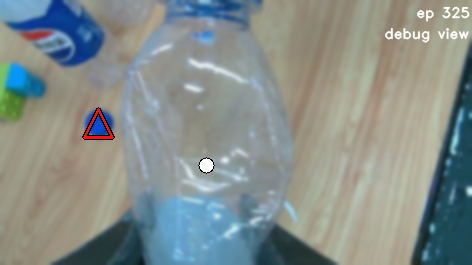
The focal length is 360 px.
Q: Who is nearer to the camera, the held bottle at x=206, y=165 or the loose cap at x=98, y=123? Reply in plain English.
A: The held bottle is in front.
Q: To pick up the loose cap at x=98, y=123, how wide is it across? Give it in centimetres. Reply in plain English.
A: That'd be about 3.2 centimeters.
